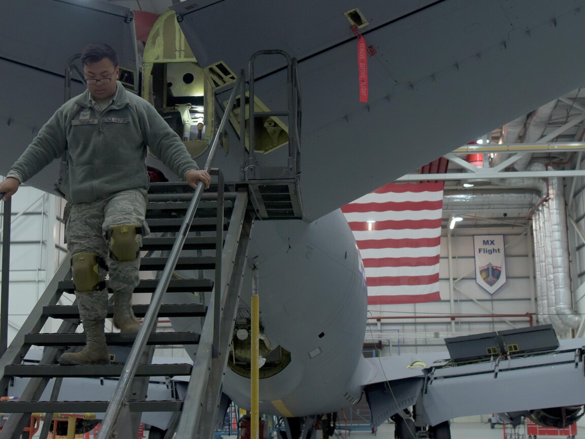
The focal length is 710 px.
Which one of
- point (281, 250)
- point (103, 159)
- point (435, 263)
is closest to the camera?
point (103, 159)

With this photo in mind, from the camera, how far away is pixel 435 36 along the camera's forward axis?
163 inches

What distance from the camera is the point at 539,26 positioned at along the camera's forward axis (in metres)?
4.09

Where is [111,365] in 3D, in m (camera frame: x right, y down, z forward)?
(-0.95, 0.76, 3.74)

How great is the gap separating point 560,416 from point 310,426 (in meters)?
4.11

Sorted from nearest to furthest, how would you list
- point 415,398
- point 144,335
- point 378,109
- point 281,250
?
point 144,335 < point 378,109 < point 281,250 < point 415,398

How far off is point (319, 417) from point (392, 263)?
648cm

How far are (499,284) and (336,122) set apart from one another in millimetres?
32968

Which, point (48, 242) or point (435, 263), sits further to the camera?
point (48, 242)

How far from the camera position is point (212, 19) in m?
4.23

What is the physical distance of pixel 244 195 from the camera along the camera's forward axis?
4781mm

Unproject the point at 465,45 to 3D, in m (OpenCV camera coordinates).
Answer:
(1.02, -1.03, 4.17)

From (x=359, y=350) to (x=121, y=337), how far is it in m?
5.89

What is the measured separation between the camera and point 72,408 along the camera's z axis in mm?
3533

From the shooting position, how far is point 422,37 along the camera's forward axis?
13.6 ft

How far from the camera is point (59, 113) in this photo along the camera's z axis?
386 cm

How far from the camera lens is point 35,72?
467 centimetres

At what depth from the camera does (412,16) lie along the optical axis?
4090mm

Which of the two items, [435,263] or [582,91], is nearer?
[435,263]

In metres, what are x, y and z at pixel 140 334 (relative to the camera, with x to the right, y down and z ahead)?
(-0.64, 0.49, 3.03)

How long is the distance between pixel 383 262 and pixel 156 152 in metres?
15.9

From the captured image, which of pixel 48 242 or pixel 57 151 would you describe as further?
pixel 48 242

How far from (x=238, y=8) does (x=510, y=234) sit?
114ft
